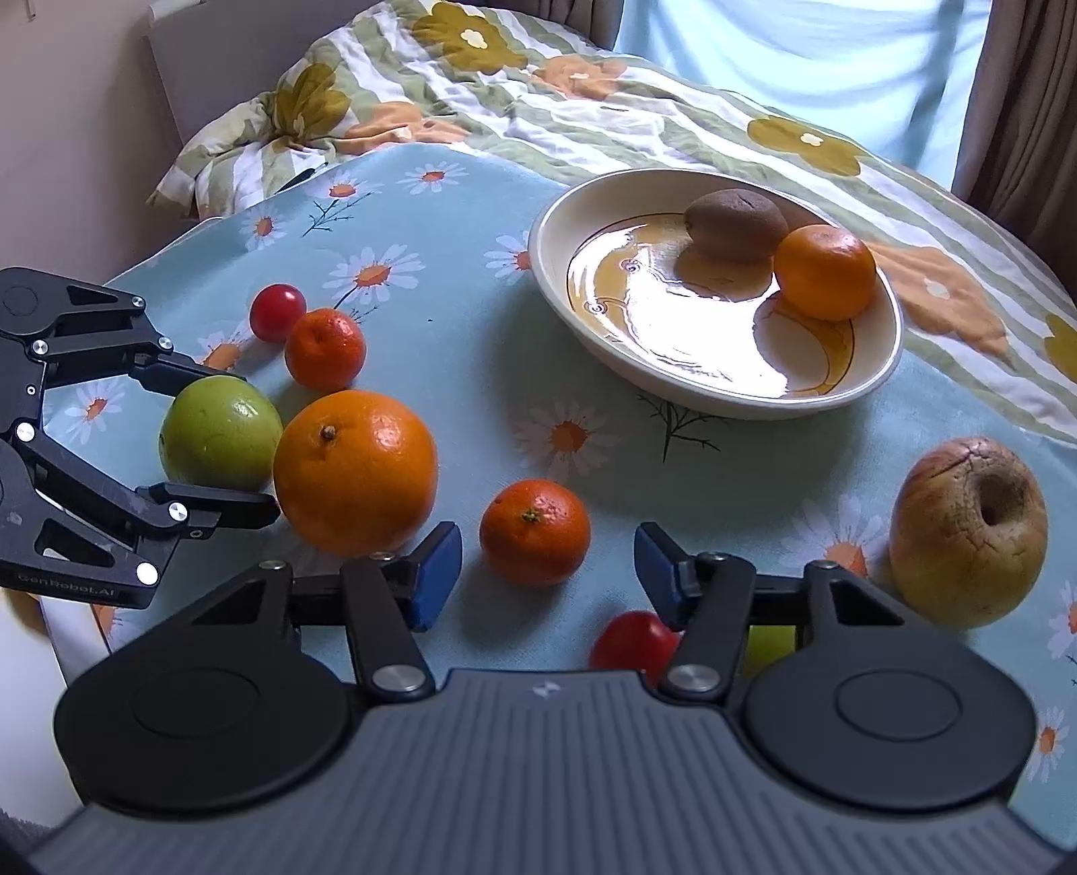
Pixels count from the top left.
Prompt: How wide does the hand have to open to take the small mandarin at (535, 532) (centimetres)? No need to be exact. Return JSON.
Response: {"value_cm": 4}

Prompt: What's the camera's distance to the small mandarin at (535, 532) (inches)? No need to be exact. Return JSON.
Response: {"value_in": 6}

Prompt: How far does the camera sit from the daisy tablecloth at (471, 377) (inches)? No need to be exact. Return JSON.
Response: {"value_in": 9}

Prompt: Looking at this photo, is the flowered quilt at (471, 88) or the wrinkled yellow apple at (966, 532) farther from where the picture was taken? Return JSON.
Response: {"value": "flowered quilt"}

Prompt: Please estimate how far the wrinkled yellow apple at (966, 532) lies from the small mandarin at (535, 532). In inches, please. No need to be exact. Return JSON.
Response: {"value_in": 6}

